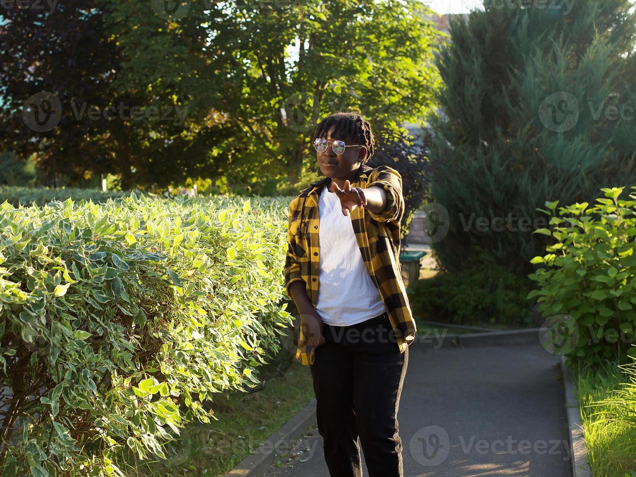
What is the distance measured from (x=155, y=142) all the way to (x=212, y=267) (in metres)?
15.0

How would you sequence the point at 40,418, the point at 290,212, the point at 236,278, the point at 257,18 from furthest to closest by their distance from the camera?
the point at 257,18 > the point at 236,278 > the point at 290,212 > the point at 40,418

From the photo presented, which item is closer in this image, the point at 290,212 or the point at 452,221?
the point at 290,212

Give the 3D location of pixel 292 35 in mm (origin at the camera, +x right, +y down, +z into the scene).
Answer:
(-556, -4385, 14712)

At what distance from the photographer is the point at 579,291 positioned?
6563mm

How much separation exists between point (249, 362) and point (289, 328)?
2212 mm

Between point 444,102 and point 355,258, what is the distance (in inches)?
382

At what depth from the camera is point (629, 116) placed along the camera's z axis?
37.6 ft

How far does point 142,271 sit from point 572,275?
180 inches

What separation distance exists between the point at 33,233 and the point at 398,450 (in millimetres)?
1924

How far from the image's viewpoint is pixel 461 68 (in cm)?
1220

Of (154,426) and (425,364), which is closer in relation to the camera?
(154,426)

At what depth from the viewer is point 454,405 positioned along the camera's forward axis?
22.0 ft

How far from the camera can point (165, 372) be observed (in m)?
3.60

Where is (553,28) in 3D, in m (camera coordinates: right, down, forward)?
(4.11, -3.67, 11.79)

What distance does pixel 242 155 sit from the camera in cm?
1869

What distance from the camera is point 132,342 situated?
3374 mm

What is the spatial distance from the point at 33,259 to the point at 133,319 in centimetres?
70

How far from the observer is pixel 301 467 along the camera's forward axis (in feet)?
16.5

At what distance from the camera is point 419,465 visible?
16.4 feet

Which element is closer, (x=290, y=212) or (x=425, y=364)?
(x=290, y=212)

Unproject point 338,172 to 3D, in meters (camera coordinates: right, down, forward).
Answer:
(0.10, -0.32, 3.32)

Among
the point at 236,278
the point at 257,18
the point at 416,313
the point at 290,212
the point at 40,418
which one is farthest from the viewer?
the point at 257,18
